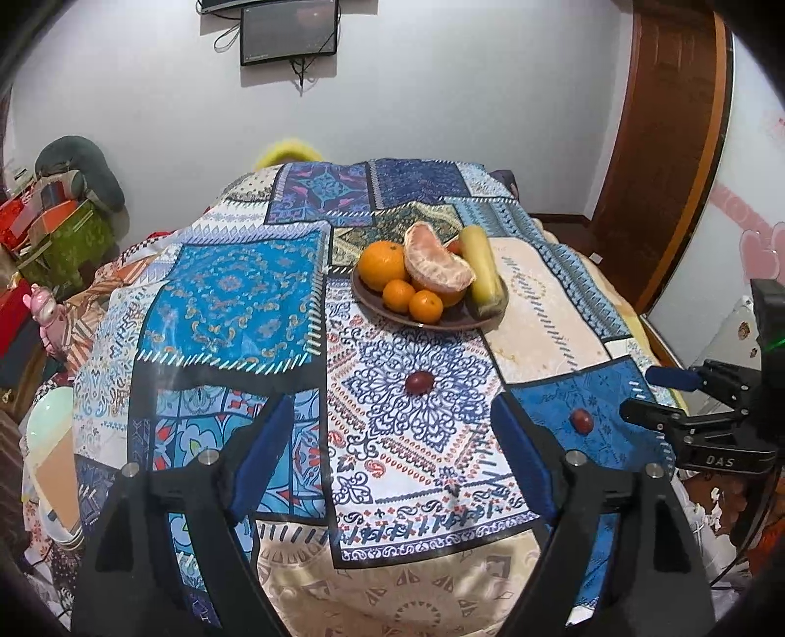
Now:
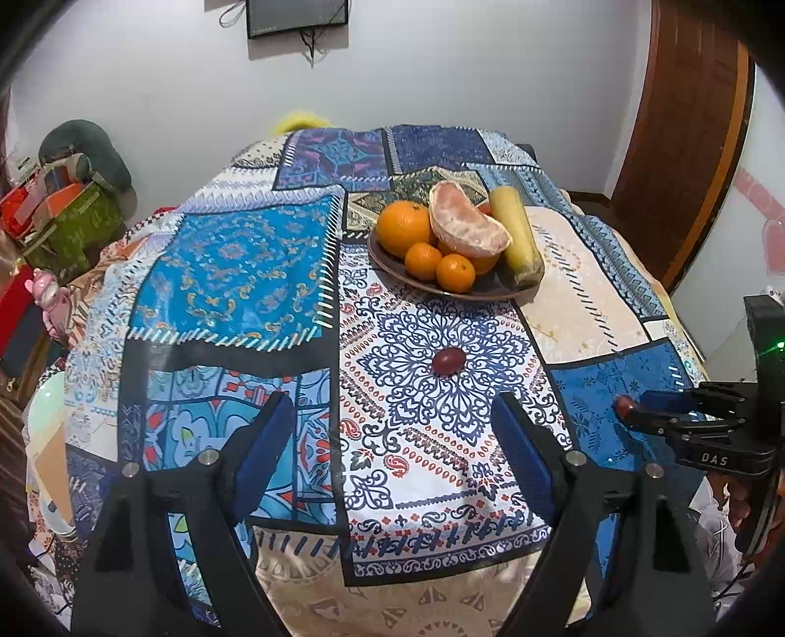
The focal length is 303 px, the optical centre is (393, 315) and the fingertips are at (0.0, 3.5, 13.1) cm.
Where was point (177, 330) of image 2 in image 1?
[183, 354]
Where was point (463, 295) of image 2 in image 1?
[433, 325]
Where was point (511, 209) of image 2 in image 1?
[477, 249]
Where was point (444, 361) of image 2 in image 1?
[415, 382]
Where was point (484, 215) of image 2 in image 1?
[451, 254]
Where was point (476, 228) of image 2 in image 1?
[443, 267]
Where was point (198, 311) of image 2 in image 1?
[202, 338]
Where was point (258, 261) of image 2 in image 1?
[254, 294]
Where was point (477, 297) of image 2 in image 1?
[445, 327]
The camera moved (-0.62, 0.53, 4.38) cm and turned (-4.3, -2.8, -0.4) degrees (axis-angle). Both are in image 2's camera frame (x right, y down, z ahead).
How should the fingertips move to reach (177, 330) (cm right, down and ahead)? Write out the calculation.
Same point in image 1: (183, 354)
Lens distortion: significant, but it mostly cancels in the depth
With the camera's turn undone = (183, 354) rotated by (4.3, 2.8, 0.4) degrees = (205, 329)
Shift in x = 205 - 177 = 28 px
Pixels from centre = 205 - 393 = -188 px
Depth = (focal length * move right - pixels from centre * move ahead) / shift = (303 * (-0.62) - (-188) * 4.38) / 28 = (-187.86 - (-823.44)) / 28 = 635.58 / 28 = 22.7 cm
Right of the camera ~ -19.9 cm
Down from the camera ~ 1.4 cm
Offset = (right, down, depth) - fingertips = (-19.9, 1.4, 22.7) - (0.0, 3.5, 13.1) = (-19.9, -2.1, 9.6) cm
Between the fingers? no
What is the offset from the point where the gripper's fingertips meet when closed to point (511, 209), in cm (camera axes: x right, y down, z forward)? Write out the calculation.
Same point in image 1: (477, 249)
Lens distortion: too large to triangulate
Estimated depth ~ 27.3 cm
Right of the camera ~ 11.8 cm
Down from the camera ~ -10.6 cm
Offset = (right, down, depth) - fingertips = (11.8, -10.6, 27.3) - (0.0, 3.5, 13.1) = (11.8, -14.1, 14.2) cm
Between the fingers? no
